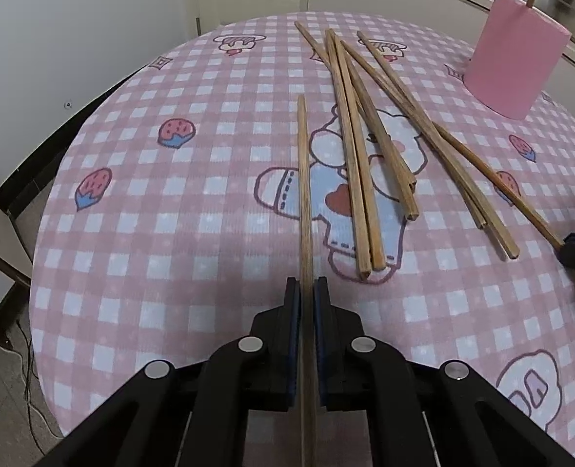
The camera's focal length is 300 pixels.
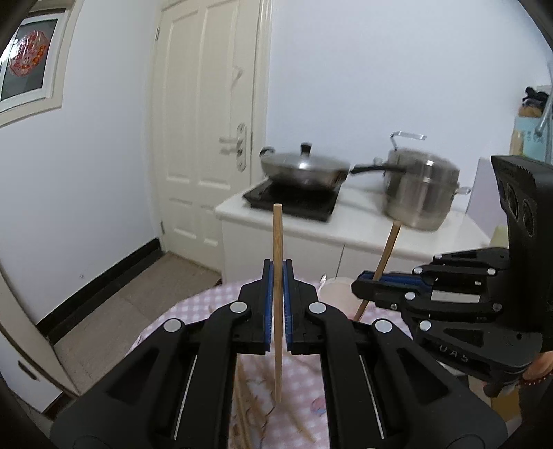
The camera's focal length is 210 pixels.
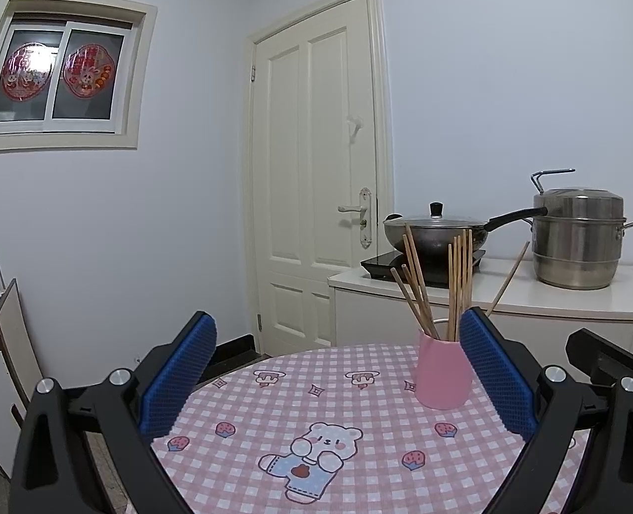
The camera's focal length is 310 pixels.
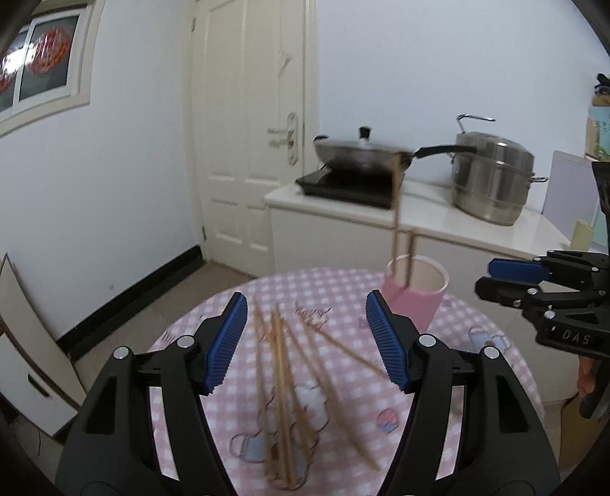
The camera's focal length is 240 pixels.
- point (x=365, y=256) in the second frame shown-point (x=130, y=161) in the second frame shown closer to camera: point (x=365, y=256) in the second frame shown
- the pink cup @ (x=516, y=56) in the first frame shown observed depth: 16.5 cm
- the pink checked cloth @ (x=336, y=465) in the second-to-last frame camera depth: 28.3 cm
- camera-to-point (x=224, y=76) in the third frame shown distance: 158.0 cm
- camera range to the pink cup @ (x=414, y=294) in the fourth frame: 23.0 cm
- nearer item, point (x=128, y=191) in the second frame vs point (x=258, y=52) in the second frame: point (x=258, y=52) in the second frame
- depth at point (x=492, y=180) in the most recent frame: 46.5 cm
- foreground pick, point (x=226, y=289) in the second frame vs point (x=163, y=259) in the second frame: point (x=226, y=289) in the second frame
